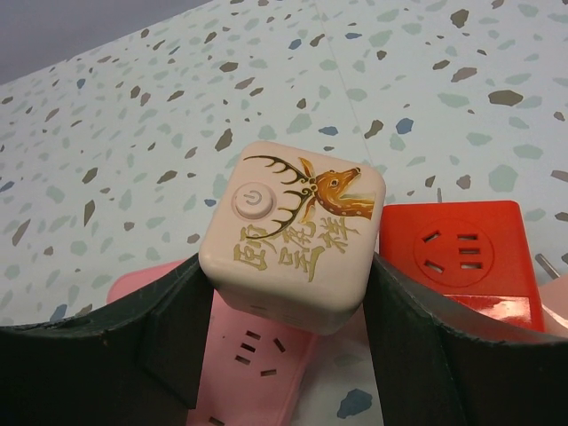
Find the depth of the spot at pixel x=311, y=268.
4.2in, roughly.

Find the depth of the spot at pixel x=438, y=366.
2.7in, roughly.

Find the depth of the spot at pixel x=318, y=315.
4.4in, roughly.

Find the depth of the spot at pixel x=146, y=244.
10.6in, roughly.

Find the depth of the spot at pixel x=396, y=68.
11.4in, roughly.

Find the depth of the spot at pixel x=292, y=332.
6.6in, roughly.

